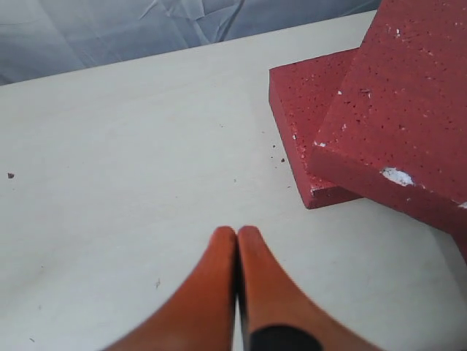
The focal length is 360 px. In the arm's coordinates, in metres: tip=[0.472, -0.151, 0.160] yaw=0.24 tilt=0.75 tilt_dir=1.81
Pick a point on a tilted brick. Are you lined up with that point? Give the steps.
Tilted brick: at (408, 96)
Spot straight below the gripper: (234, 286)
Error right in the image ≈ 0.113 m
Error up in the image ≈ 0.112 m
Image right, in the arm's axes = (cos(yaw), sin(yaw)) = (cos(0.24), sin(0.24)) = (0.971, 0.238)
Image up, in the arm's axes = (-sin(yaw), cos(yaw)) = (-0.238, 0.971)
Move = error right × image right + error up × image up = 0.113 × (0.971, 0.238) + 0.112 × (-0.238, 0.971) = (0.083, 0.136) m
Target = tip + move = (0.472, -0.151) + (0.083, 0.136) = (0.555, -0.015) m
Distance to move = √(0.083² + 0.136²) = 0.159 m
Lined up (within 0.02 m)? 0.159 ≥ 0.02, so no
